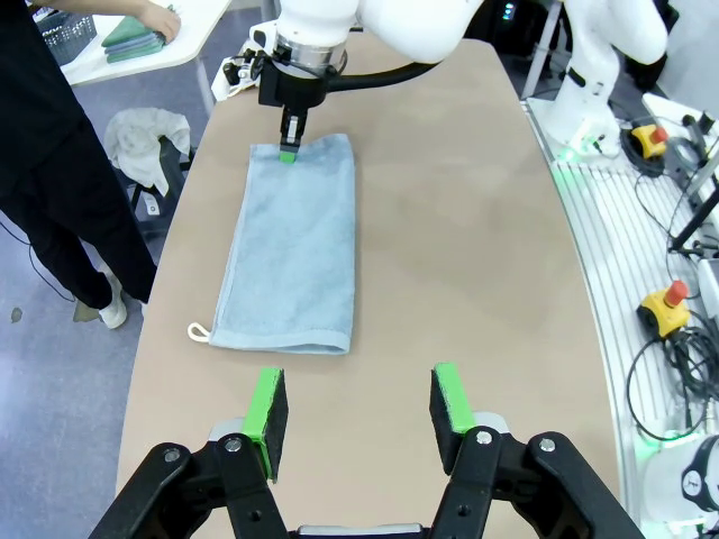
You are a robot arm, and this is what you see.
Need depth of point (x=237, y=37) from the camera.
253.1cm
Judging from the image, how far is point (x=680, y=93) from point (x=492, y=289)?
311.0cm
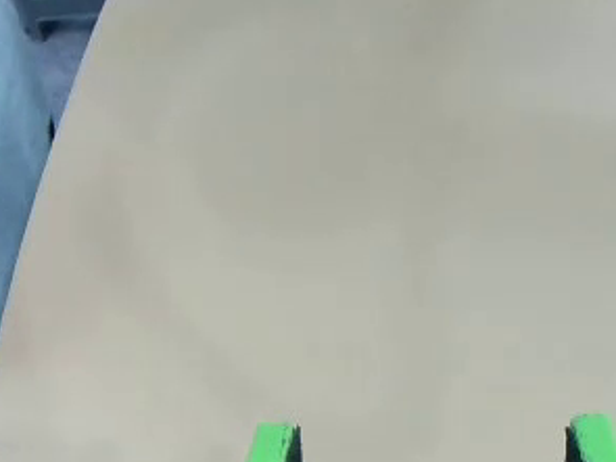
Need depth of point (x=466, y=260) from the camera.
41.3cm
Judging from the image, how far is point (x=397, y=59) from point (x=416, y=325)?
17.1cm
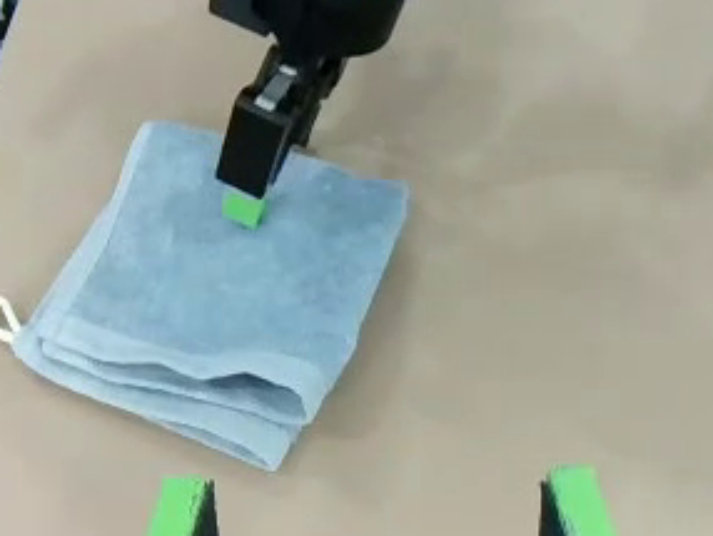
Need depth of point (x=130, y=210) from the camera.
54.3cm
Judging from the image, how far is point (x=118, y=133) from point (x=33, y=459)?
22.4cm
